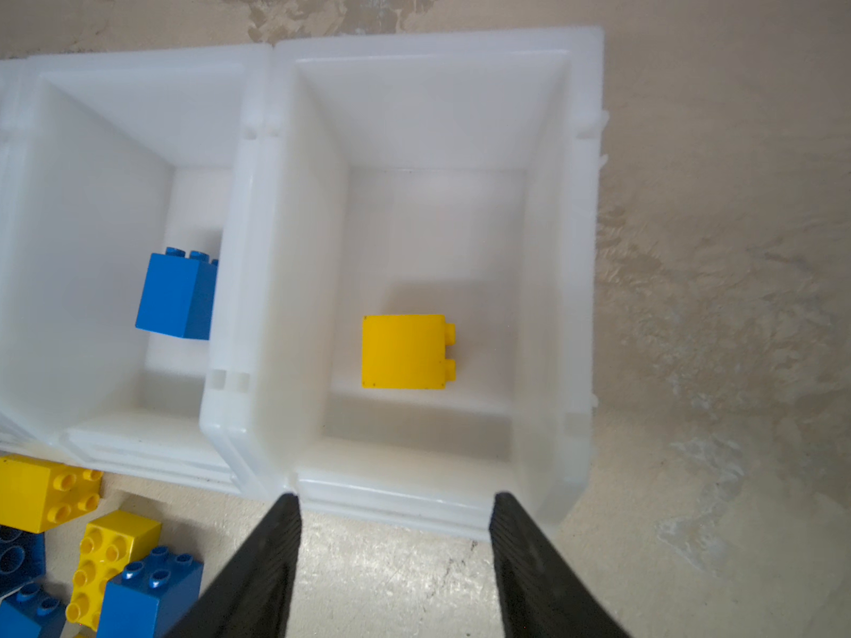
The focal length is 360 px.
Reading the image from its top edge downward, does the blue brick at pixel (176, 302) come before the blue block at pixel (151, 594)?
yes
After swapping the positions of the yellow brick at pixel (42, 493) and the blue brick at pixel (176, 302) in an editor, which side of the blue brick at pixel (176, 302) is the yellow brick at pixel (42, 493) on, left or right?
right
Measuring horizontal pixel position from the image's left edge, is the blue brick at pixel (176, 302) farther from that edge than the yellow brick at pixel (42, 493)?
yes
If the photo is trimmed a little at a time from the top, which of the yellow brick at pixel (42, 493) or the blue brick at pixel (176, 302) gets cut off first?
the blue brick
